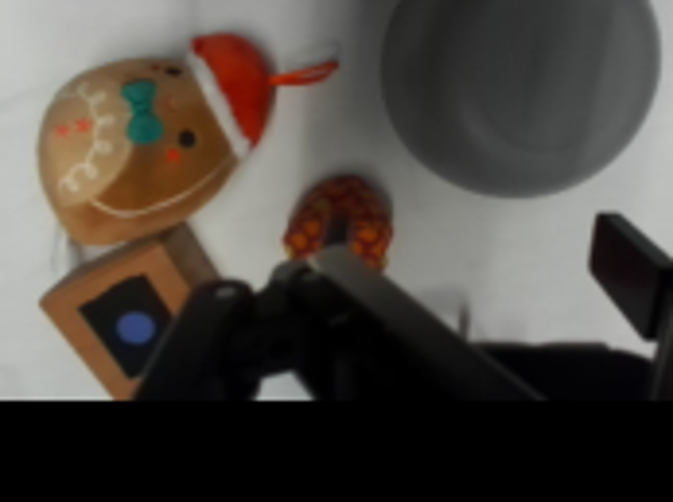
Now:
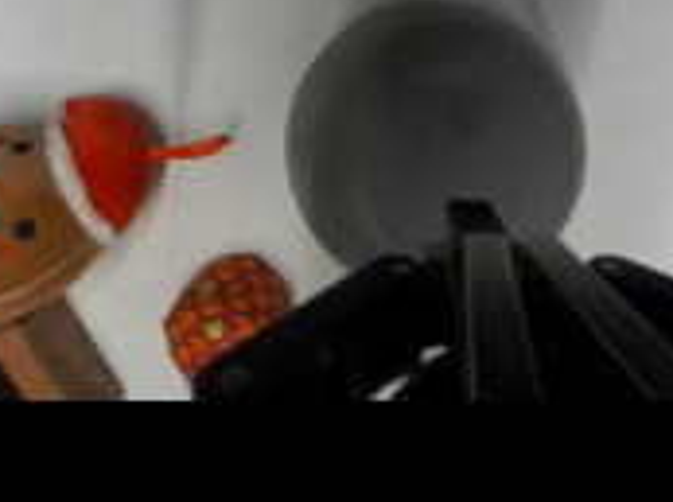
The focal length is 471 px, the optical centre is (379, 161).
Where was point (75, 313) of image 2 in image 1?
[197, 240]
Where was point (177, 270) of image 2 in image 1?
[287, 194]
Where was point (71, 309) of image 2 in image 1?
[194, 236]
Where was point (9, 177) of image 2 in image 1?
[170, 94]
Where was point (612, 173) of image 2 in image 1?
out of view
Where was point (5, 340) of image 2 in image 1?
[151, 256]
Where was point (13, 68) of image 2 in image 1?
[140, 14]
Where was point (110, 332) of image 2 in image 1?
[229, 255]
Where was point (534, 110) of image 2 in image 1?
[619, 11]
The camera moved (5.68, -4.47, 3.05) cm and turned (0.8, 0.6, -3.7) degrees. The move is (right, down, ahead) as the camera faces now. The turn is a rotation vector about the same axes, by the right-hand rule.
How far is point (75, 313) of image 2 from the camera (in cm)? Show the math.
Match in image 1: (197, 240)
Lens distortion: small
Corrected for the turn = (197, 240) rotated by (-0.8, -0.6, 3.7) degrees = (186, 235)
Parallax in x = 186 - 75 = 111 px
Pixels from centre = 186 - 379 = -193 px
Depth = (focal length · move right - pixels from centre · move ahead) / parallax = (471 · 5.68 - (-193) · 3.05) / 111 = (2675.28 - (-588.65)) / 111 = 3263.93 / 111 = 29.4 cm
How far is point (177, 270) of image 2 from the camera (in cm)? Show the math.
Match in image 1: (287, 194)
Lens distortion: small
Corrected for the turn = (287, 194) rotated by (-0.8, -0.6, 3.7) degrees = (280, 195)
Parallax in x = 280 - 177 = 103 px
Pixels from centre = 280 - 379 = -99 px
Depth = (focal length · move right - pixels from centre · move ahead) / parallax = (471 · 5.68 - (-99) · 3.05) / 103 = (2675.28 - (-301.95)) / 103 = 2977.23 / 103 = 28.9 cm
